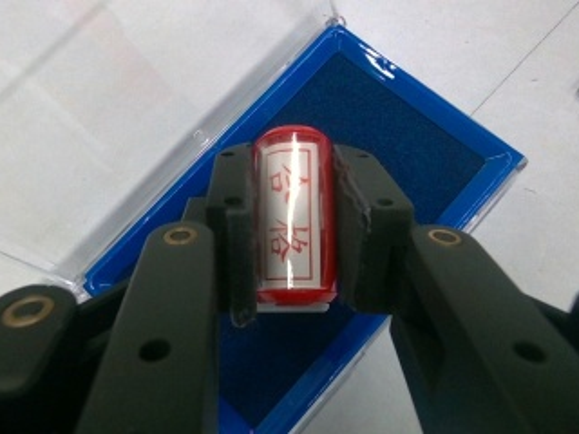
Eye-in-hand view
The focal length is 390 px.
Which is closer to where the photo was taken from, the point at (51, 132) or the point at (107, 315)? Format: JSON

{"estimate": "point at (107, 315)"}

Estimate how far the point at (107, 315) lies from the point at (51, 132) in the physical scene. Report lengths in centimeters. Format: JSON

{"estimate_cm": 12.0}

What depth would a depth sensor at the camera report for the point at (386, 416), in centimeters? Format: JSON

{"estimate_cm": 13.2}

For this image, determine the depth of the point at (560, 283). Report lengths in centimeters. Format: JSON

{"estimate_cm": 14.1}

How far is the point at (427, 364) from me, looking through this camera, in centimeters? Format: JSON

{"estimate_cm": 7.4}

Give the depth of the point at (514, 232) relative to the camera. Report lengths in centimeters. Format: JSON

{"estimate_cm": 14.5}

Distance of the point at (569, 33) from the lens, in centimeters? Format: JSON

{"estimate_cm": 16.2}

